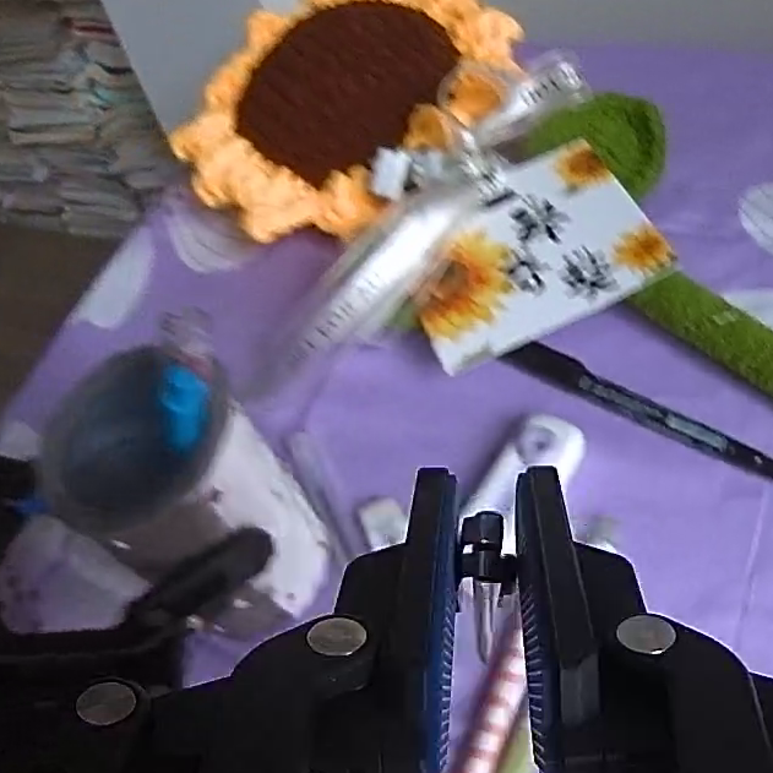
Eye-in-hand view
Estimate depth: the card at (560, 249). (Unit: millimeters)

About 334 millimeters.

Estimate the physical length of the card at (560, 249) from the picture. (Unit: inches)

About 4.3 inches.

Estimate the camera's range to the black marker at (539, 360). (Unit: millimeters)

About 328 millimeters.

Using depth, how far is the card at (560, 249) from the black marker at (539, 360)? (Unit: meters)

About 0.050 meters.

